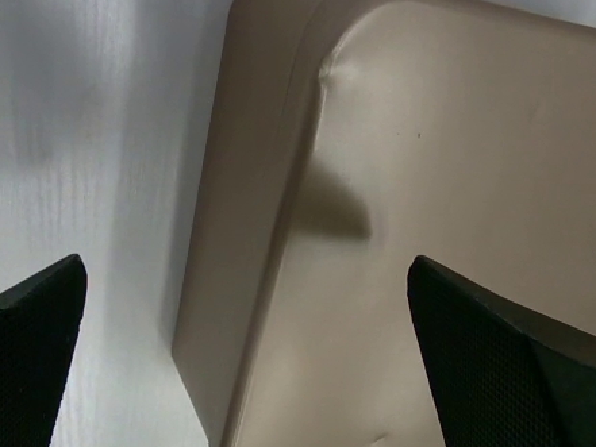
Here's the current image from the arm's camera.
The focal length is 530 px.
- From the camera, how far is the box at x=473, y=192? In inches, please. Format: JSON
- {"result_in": 6.8}
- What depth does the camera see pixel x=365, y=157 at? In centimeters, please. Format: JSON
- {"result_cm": 14.6}
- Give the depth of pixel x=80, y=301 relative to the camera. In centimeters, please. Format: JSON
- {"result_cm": 14.2}
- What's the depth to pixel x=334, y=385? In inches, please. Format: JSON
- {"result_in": 7.3}
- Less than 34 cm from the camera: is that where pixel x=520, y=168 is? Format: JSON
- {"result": true}
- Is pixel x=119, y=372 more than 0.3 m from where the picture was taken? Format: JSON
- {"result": false}
